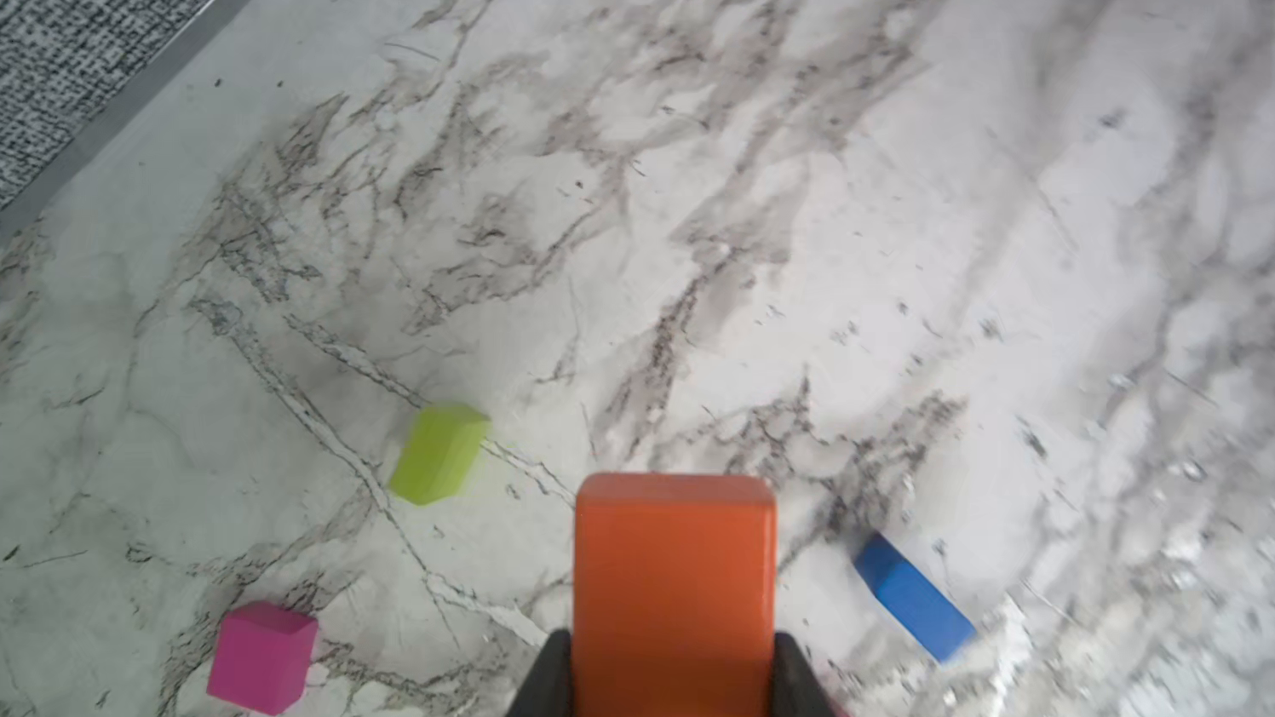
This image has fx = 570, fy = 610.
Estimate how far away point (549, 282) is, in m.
0.231
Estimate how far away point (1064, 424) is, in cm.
20.6
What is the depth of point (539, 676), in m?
0.081
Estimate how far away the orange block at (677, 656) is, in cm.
8.3
